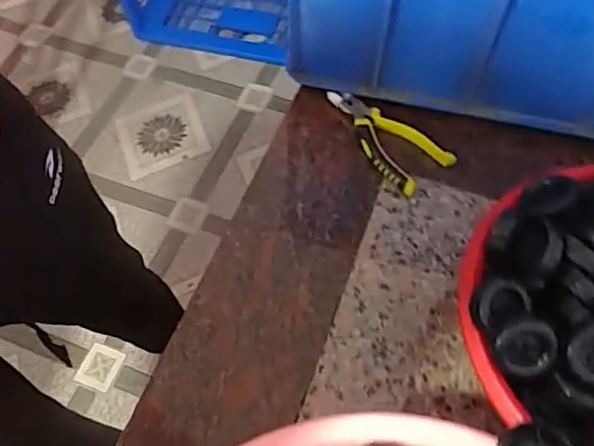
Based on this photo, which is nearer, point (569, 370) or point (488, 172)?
point (569, 370)

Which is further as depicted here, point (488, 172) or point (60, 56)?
point (60, 56)

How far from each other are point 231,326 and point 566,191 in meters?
0.32

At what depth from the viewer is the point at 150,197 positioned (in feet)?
4.62

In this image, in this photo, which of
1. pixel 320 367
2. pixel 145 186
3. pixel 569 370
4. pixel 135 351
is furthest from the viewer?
pixel 145 186

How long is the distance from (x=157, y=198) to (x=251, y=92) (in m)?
0.41

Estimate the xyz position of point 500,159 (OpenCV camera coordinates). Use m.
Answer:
(0.236, -0.073, 0.666)

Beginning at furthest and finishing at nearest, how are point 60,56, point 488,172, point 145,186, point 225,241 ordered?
point 60,56, point 145,186, point 488,172, point 225,241

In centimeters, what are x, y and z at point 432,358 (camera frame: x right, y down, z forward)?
(12.7, 12.7, 53.9)

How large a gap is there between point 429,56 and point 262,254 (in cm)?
28.5

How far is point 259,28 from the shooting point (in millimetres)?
1701

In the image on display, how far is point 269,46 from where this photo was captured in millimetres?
1656

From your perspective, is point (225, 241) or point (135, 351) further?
point (135, 351)

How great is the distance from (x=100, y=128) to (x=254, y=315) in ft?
3.78

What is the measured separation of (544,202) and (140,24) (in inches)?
59.89

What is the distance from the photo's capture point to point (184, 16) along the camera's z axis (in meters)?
1.76

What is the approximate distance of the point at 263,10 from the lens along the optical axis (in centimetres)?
175.6

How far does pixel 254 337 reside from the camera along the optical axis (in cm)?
54.7

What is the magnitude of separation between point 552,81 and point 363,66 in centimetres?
20.3

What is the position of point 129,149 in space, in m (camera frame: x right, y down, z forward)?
(-0.438, -0.191, 1.493)

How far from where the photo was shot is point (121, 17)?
1.72 metres

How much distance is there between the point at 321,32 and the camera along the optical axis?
65.3 centimetres

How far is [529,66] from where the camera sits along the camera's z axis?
2.001 ft
